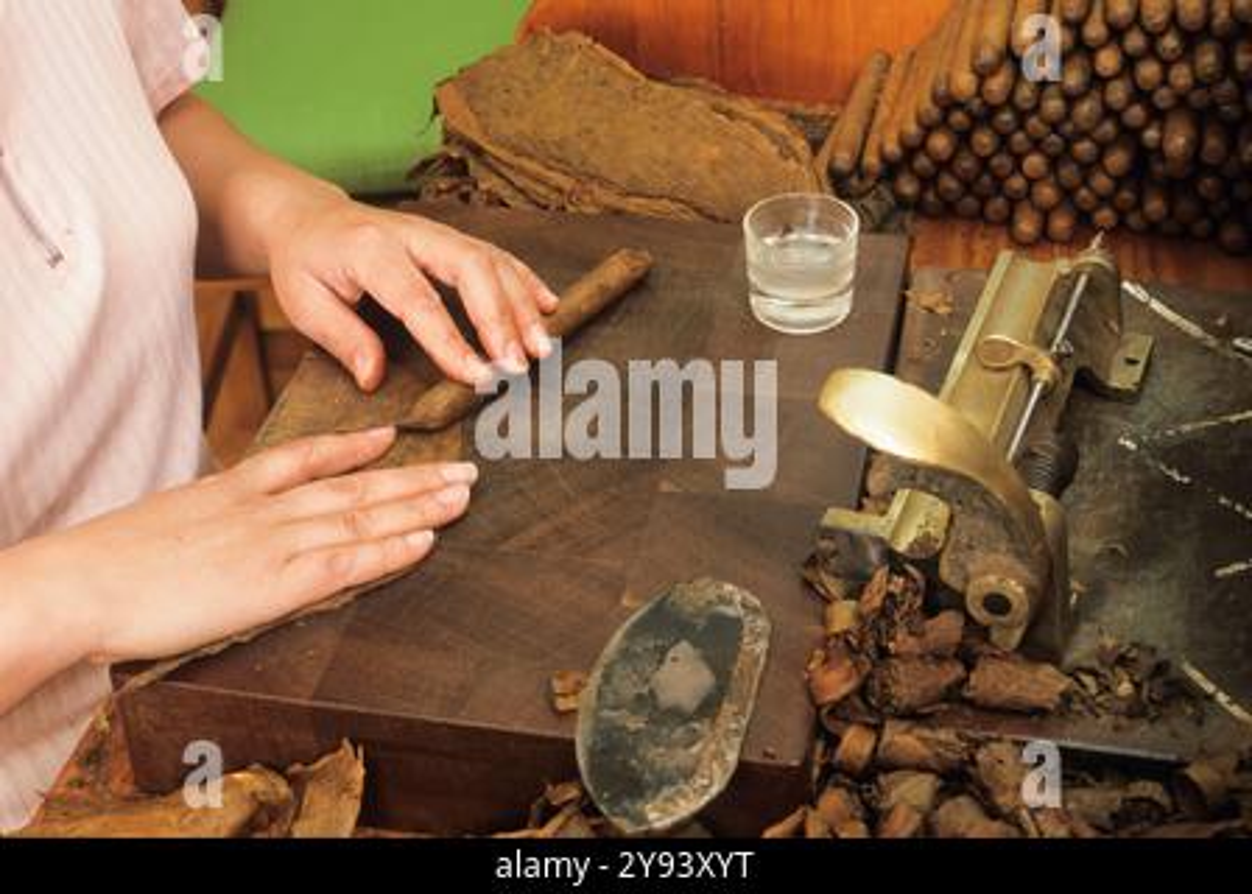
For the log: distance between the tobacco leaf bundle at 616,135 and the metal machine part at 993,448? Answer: Roughly 0.61 m
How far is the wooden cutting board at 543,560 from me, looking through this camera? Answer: Roughly 1.24 m
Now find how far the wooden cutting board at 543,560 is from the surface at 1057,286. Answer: Roughly 0.32 m
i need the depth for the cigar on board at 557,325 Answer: Roughly 1.37 m
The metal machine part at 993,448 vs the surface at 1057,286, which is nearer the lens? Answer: The metal machine part at 993,448
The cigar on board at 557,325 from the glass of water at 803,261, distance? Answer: Roughly 0.15 m
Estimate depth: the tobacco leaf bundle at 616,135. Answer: Roughly 1.65 m
